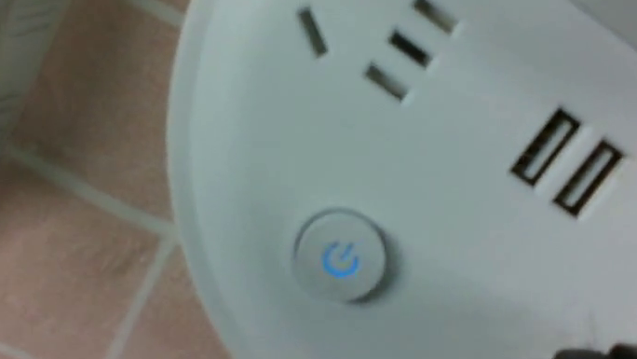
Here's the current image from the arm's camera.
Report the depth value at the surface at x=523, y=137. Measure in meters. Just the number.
0.146
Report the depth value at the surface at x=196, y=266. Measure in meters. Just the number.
0.155
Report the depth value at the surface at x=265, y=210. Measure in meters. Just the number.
0.150
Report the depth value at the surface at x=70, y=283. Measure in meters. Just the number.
0.182
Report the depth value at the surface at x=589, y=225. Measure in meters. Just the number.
0.149
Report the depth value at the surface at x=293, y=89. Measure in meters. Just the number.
0.146
